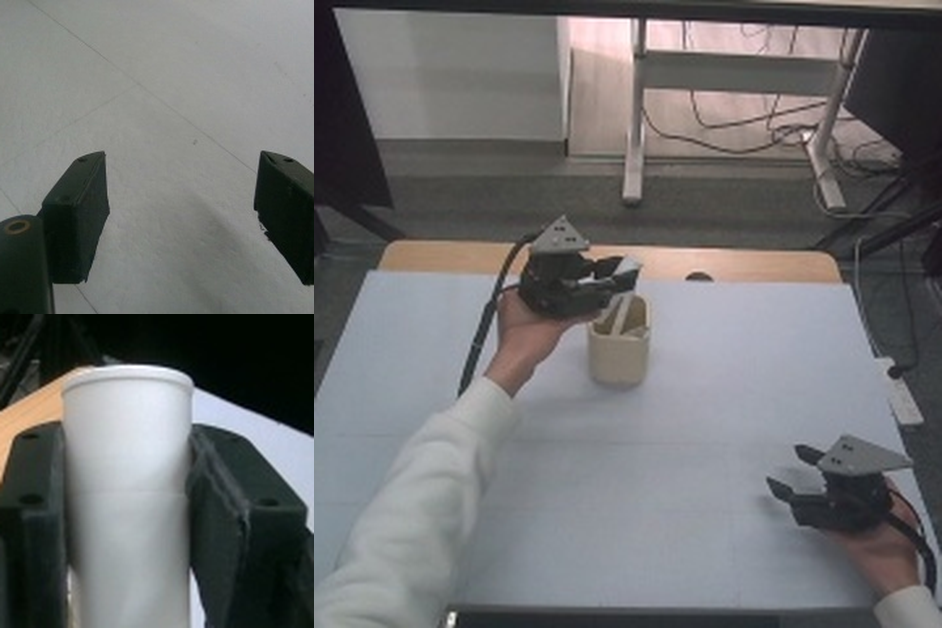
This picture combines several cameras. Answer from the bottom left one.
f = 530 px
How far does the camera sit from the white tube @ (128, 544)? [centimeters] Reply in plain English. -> Seen from the camera, the white tube @ (128, 544) lies at a depth of 9.0 centimetres.
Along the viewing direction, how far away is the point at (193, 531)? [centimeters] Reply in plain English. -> From the lens, the point at (193, 531) is about 9.9 centimetres away.
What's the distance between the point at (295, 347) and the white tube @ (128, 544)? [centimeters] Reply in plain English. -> The distance separating the point at (295, 347) and the white tube @ (128, 544) is roughly 114.5 centimetres.
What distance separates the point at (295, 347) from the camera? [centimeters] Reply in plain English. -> By my estimate, the point at (295, 347) is 116.6 centimetres from the camera.
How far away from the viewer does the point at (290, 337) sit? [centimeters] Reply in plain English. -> From where the picture was taken, the point at (290, 337) is about 116.5 centimetres away.
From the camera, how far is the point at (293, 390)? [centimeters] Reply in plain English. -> In this image, the depth of the point at (293, 390) is roughly 120.6 centimetres.
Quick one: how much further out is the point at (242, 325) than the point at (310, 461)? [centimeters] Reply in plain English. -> From the viewpoint, the point at (242, 325) is farther than the point at (310, 461) by approximately 73.3 centimetres.
